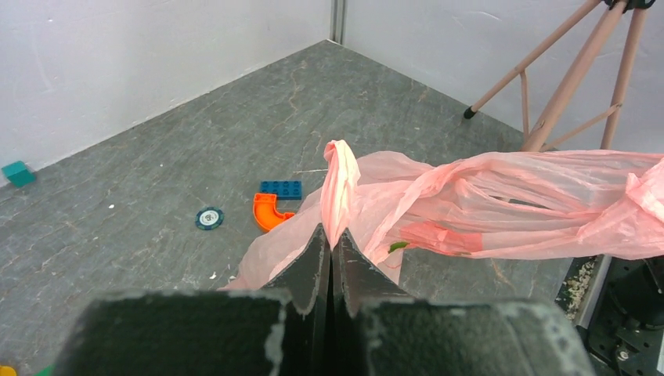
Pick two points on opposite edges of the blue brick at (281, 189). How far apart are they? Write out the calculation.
Real span ≈ 6.3 cm
Edges: (260, 189), (301, 189)
Apparent span = 301 − 260 = 41 px
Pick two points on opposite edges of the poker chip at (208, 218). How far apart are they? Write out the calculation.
Real span ≈ 3.8 cm
Edges: (196, 218), (223, 218)
Apparent span = 223 − 196 = 27 px
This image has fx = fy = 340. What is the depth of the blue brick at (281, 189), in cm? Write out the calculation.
Depth = focal length × real span ÷ apparent span = 340 × 6.3 ÷ 41 = 52.2 cm
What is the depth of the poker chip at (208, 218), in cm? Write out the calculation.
Depth = focal length × real span ÷ apparent span = 340 × 3.8 ÷ 27 = 47.9 cm
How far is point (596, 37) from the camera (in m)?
0.401
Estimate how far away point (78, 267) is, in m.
0.432
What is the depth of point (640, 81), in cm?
55.2
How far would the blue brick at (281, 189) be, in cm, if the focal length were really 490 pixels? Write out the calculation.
Depth = focal length × real span ÷ apparent span = 490 × 6.3 ÷ 41 = 75.3 cm
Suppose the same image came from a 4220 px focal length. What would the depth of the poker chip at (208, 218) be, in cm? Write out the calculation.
Depth = focal length × real span ÷ apparent span = 4220 × 3.8 ÷ 27 = 593.9 cm
